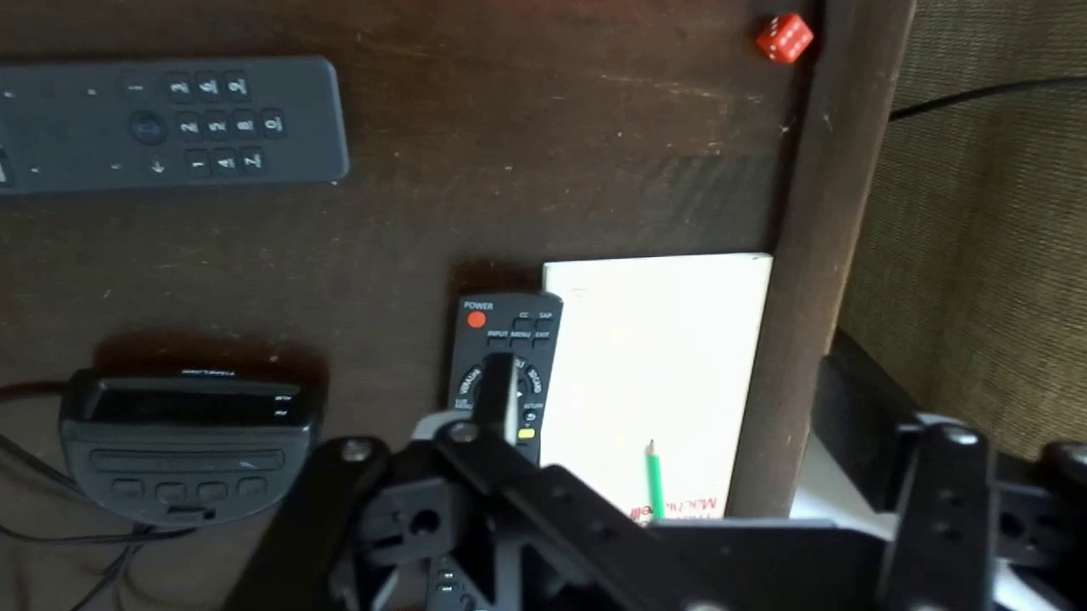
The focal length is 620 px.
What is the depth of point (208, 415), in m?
0.260
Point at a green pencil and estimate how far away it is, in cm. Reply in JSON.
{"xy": [654, 483], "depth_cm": 36.9}
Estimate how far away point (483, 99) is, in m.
0.267
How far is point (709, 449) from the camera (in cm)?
37.3
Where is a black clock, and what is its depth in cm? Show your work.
Pixel: (192, 441)
Opposite edges: (190, 368), (191, 527)
Span in the image = sqrt((191 - 190)^2 + (527 - 368)^2) = 159 px
Real span: about 6.8 cm
Depth = focal length * real span / span in the image = 620 * 6.8 / 159 = 26.5 cm
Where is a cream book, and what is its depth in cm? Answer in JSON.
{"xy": [654, 356], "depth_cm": 34.0}
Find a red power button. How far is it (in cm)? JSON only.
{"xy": [477, 321], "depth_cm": 28.2}
